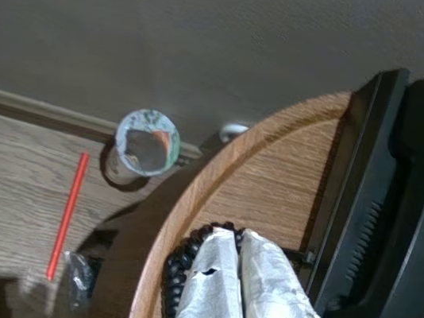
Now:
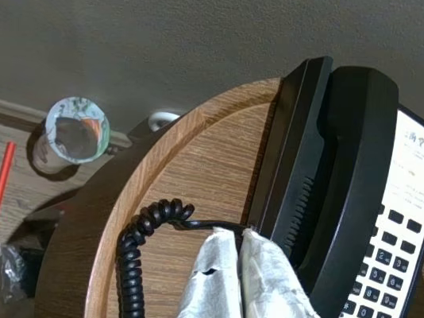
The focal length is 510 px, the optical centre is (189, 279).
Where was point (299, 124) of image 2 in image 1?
[368, 143]
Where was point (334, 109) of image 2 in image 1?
[409, 126]
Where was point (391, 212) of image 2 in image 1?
out of view
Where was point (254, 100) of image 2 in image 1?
[320, 116]
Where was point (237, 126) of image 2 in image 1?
[301, 144]
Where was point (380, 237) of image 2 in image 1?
out of view
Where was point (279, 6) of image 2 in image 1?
[355, 14]
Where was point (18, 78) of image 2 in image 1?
[91, 91]
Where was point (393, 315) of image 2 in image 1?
out of view
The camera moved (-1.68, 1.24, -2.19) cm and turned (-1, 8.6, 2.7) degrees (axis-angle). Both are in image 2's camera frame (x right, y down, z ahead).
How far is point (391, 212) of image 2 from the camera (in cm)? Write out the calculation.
Match in image 1: out of view, so can't triangulate
Depth by eye ≈ 39.5 cm
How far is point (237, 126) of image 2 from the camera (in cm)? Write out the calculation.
Match in image 1: (301, 144)
Lens distortion: small
Corrected for the turn = (301, 144) rotated by (1, -8.6, -2.7) degrees = (217, 134)
Parallax in x = 217 - 237 = -20 px
Pixels from centre = 217 - 189 = 28 px
Depth = (focal length * move right - pixels from centre * move ahead) / parallax = (510 * (-1.68) - 28 * (-2.19)) / (-20) = (-856.8 - (-61.32)) / (-20) = -795.48 / (-20) = 39.8 cm
